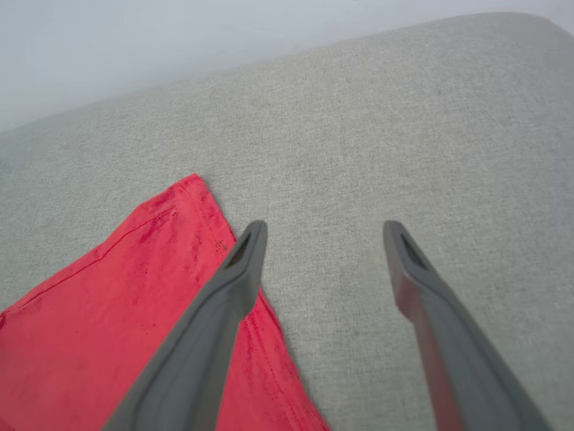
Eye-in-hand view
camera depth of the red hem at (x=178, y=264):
23.3 centimetres
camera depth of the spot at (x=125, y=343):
21.5 centimetres
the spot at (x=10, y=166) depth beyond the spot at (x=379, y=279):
21.6 centimetres
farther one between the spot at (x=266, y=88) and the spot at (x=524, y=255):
the spot at (x=266, y=88)
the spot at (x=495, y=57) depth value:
26.3 centimetres
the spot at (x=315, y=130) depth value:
26.6 centimetres
